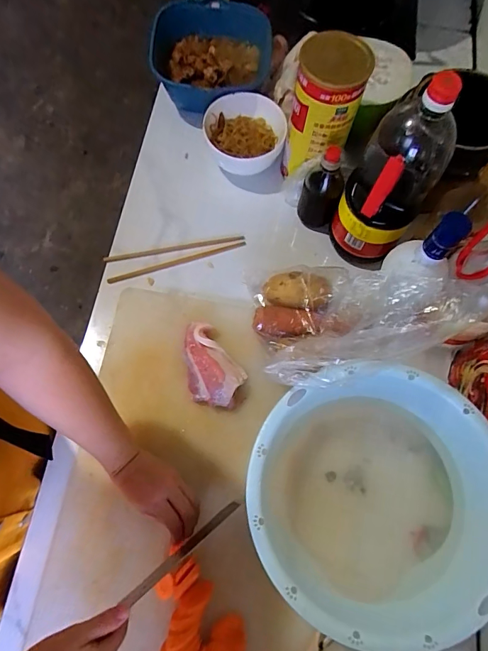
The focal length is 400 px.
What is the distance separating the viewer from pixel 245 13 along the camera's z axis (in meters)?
0.781

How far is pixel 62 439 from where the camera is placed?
0.545 meters

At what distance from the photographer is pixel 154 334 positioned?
0.616 m

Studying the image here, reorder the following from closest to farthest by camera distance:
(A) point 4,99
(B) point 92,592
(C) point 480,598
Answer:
(C) point 480,598
(B) point 92,592
(A) point 4,99

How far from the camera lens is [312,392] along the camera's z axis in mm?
540

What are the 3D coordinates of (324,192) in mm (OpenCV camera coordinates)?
(125, -205, 649)

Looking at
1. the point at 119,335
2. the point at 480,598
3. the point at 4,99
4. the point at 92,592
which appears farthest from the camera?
the point at 4,99

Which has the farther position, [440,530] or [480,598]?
[440,530]

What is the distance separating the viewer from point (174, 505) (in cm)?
47.2

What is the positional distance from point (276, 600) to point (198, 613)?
100 millimetres

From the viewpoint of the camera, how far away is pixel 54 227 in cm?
147.8

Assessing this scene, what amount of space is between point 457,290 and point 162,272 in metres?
0.436

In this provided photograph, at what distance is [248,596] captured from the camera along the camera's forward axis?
0.482m

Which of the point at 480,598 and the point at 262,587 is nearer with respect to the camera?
the point at 480,598

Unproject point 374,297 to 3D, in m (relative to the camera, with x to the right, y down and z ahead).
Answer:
(0.171, -0.033, 0.529)

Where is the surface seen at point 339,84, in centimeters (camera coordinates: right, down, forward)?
(12.7, -31.8, 57.1)

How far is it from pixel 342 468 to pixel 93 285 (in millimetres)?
1169

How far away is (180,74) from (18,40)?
4.344 ft

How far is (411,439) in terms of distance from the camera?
573 mm

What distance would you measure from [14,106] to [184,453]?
1.651m

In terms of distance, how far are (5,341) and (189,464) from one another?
1.024 ft

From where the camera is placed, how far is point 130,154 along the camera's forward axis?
156.7cm

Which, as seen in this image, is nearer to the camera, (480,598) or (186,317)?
(480,598)
